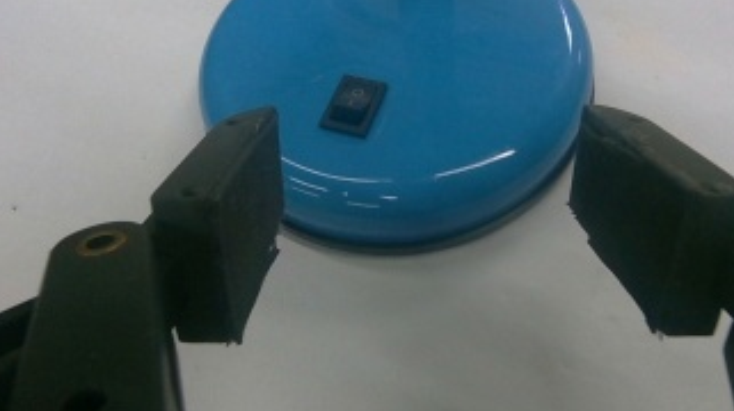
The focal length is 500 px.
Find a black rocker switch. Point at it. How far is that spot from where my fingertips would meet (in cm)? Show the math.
Where the fingertips would meet: pixel (431, 174), depth ≈ 11.2 cm
Black rocker switch: pixel (355, 103), depth ≈ 15.4 cm
Ahead = object depth - fingertip depth = 15.4 - 11.2 = 4.2 cm
Right of the fingertips ≈ -2.0 cm
Down from the fingertips ≈ -1.9 cm
Total distance = √(ahead² + right² + down²) = √(4.2² + (-2.0)² + (-1.9)²) = 5.0 cm
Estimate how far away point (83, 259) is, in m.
0.064
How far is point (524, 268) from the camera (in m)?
0.149
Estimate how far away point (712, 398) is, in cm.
12.7
